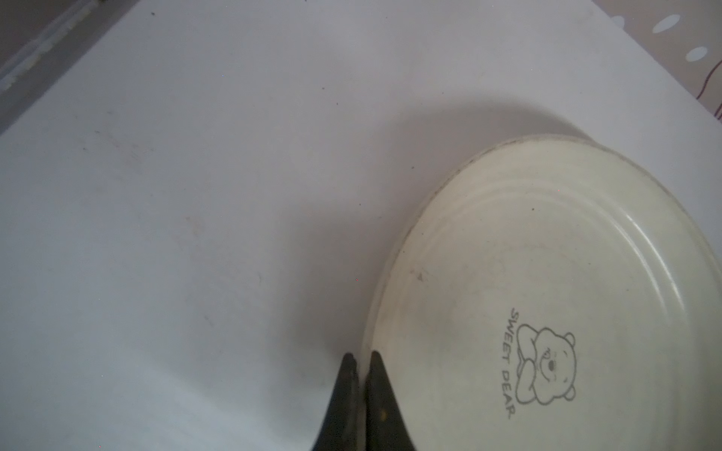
How much farther from the camera is pixel x=392, y=47 than pixel x=320, y=406? about 2.7 centimeters
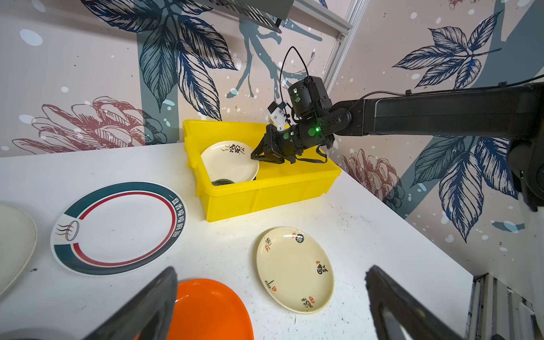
How much farther from the camera is pixel x=114, y=73 than pixel x=229, y=274? about 8.7 centimeters
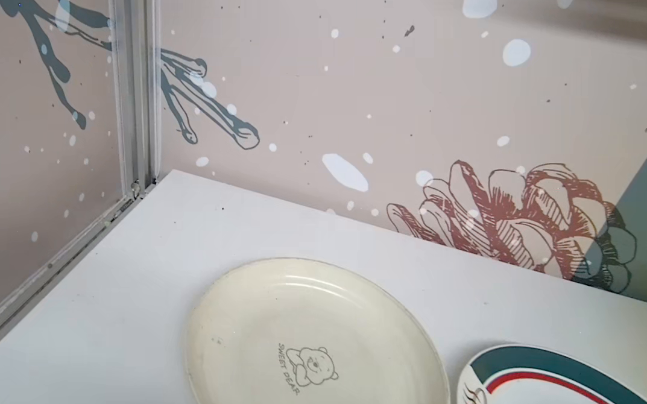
How much farther from the camera is pixel x=366, y=114 than pixel x=261, y=297? about 12.9 centimeters
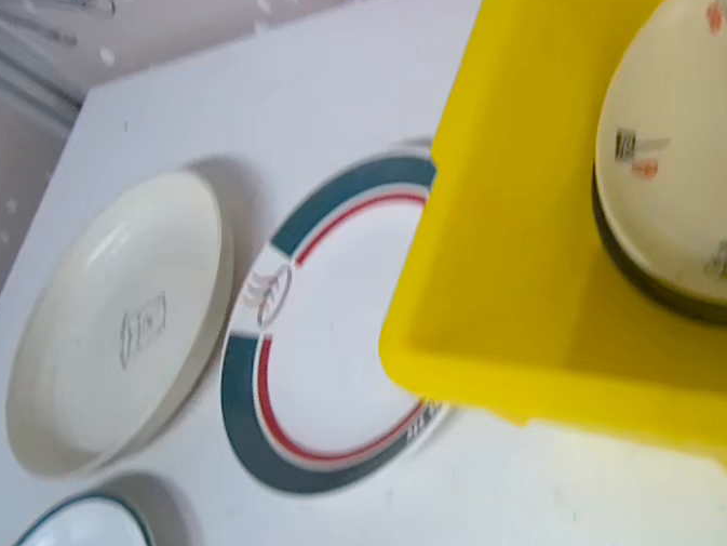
How much farther from the camera is pixel x=272, y=57 than pixel x=223, y=308? about 11.2 centimeters
